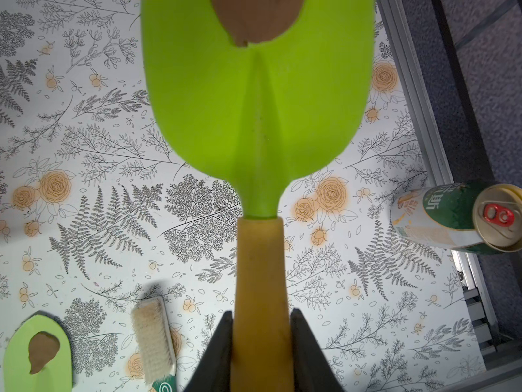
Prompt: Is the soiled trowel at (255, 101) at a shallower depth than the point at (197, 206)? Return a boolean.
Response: true

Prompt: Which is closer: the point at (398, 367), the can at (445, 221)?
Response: the can at (445, 221)

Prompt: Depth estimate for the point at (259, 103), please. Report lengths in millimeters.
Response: 68 millimeters

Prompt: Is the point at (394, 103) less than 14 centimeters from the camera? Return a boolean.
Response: false

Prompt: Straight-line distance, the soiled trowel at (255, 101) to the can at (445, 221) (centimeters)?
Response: 22.8 centimeters

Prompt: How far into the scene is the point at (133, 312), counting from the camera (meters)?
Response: 0.258 meters

